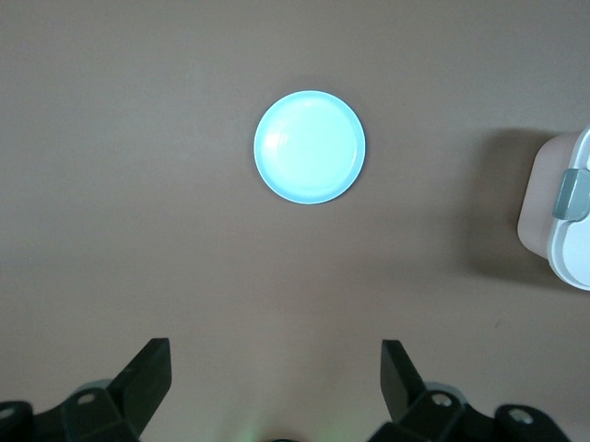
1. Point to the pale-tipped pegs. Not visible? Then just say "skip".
skip
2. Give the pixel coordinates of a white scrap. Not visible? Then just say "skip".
skip
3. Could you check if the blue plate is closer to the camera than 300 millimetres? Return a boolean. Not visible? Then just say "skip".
false
